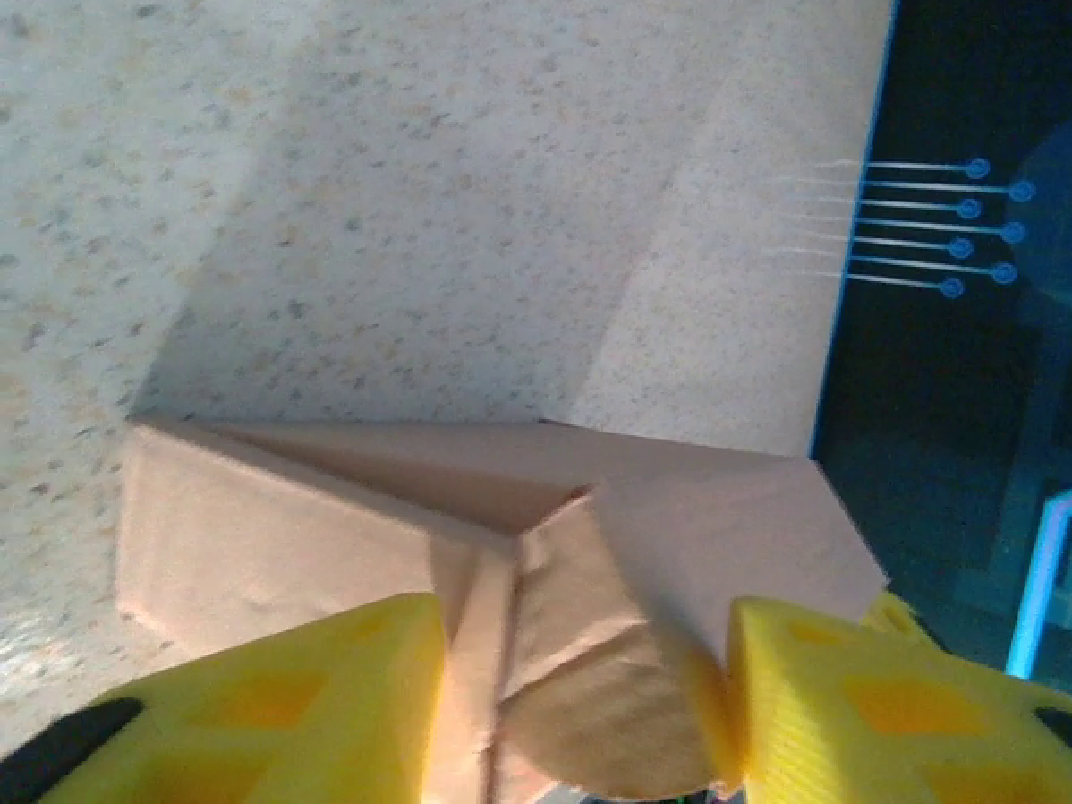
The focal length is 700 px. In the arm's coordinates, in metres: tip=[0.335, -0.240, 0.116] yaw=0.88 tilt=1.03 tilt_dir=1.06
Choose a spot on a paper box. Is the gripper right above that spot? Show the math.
Paper box: at (323, 527)
Where the gripper would land: (582, 629)
Offset right in the image ≈ -0.005 m
Offset up in the image ≈ 0.003 m
Image right, in the arm's axes = (cos(yaw), sin(yaw)) = (cos(0.88), sin(0.88)) = (0.637, 0.771)
Image up, in the arm's axes = (-sin(yaw), cos(yaw)) = (-0.771, 0.637)
Move = offset right × image right + offset up × image up = -0.005 × (0.637, 0.771) + 0.003 × (-0.771, 0.637) = (-0.005, -0.002) m
Target = tip + move = (0.335, -0.240) + (-0.005, -0.002) = (0.330, -0.242) m
Distance to move = √((-0.005)² + (-0.002)²) = 0.005 m
Lined up (within 0.02 m)? 0.005 < 0.02, so yes
